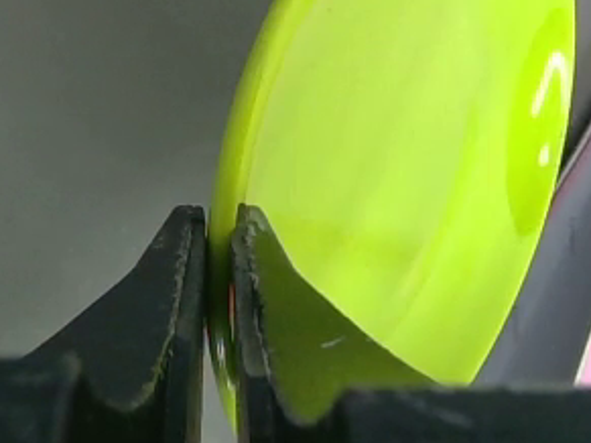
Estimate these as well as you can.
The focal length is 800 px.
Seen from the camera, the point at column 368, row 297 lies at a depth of 207 mm.
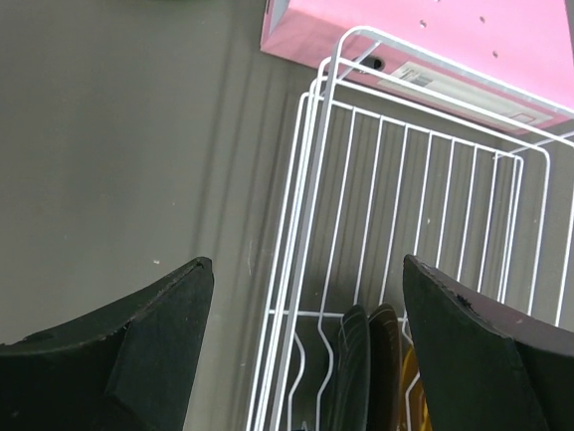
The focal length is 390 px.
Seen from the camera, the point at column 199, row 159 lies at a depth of 326 mm.
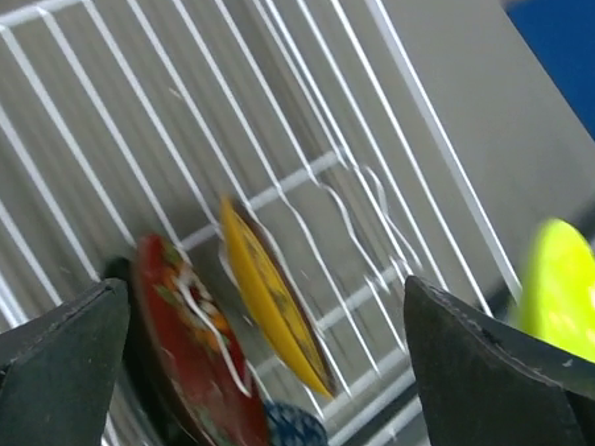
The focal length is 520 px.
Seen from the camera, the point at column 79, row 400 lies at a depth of 107 mm.
